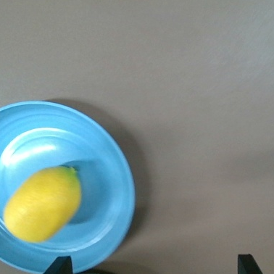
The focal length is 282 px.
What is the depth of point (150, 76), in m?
0.294
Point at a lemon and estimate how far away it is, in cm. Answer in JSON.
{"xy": [42, 203], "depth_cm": 26.0}
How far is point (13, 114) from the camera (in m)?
0.285
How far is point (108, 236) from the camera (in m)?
0.314
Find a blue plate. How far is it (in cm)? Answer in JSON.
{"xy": [111, 170], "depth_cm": 30.3}
